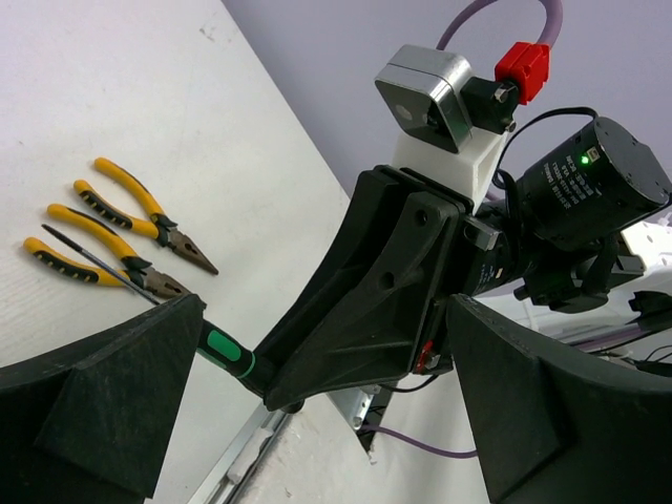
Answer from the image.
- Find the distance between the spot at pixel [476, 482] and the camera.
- 0.71 meters
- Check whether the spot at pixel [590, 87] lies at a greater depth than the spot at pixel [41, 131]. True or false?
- true
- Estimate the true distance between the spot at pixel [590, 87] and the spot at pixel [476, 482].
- 0.67 meters
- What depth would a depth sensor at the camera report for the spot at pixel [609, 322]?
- 0.46 meters
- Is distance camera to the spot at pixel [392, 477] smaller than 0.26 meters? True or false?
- false
